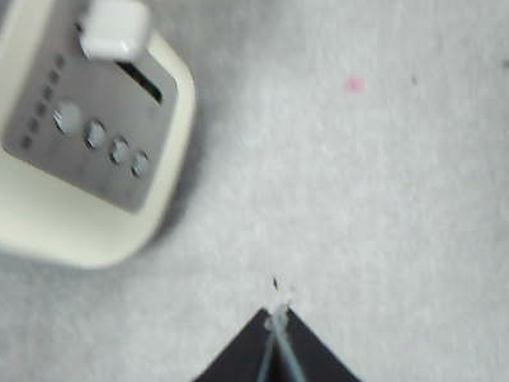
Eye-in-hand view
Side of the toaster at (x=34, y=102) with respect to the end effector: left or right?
For the toaster at (x=34, y=102), it's left.
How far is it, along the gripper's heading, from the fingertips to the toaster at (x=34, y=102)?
I'd say 0.119 m.
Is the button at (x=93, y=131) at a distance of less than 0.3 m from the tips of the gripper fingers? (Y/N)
Y
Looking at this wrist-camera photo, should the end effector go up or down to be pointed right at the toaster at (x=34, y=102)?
Camera frame says up.
